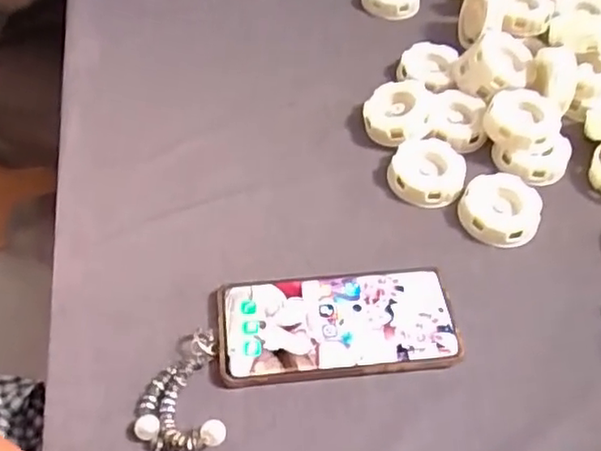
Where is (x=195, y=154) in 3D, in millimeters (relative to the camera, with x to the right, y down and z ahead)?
(-93, -63, 555)

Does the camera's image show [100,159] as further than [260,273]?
Yes

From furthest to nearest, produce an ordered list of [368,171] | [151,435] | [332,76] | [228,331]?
[332,76]
[368,171]
[228,331]
[151,435]

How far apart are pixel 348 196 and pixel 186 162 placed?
14.4cm

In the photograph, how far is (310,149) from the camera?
553 mm

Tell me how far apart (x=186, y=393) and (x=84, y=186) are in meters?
0.21

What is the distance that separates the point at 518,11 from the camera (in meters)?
0.64

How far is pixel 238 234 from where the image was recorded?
0.49 metres

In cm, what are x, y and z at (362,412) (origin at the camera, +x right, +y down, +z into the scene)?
(4.1, 12.4, 41.6)

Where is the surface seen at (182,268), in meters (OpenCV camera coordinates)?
(-0.088, 0.032, 0.469)

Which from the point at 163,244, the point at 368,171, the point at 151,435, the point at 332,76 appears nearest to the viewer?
the point at 151,435

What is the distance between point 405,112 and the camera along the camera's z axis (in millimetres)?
553

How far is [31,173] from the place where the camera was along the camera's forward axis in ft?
3.92

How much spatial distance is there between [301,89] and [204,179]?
0.15 m

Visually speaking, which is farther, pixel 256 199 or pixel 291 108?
pixel 291 108

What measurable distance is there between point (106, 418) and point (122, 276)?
0.354 ft

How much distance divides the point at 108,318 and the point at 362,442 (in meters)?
0.20

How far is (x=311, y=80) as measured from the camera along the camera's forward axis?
63.0 centimetres

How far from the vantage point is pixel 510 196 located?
1.690 ft

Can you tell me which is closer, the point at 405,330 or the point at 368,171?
the point at 405,330

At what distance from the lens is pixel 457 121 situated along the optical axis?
0.57m

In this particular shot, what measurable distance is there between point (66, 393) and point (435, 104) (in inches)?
15.17

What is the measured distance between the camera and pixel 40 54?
80.8cm
